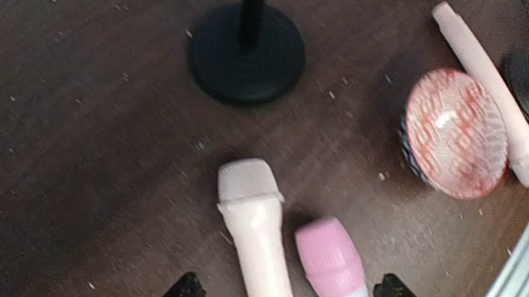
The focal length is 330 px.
Compared with the microphone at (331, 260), which side is the patterned pink dish at (452, 135) on in the image, left or right?
right
On the screen, to get to the patterned pink dish at (452, 135), which vertical direction does the microphone need to take?
up
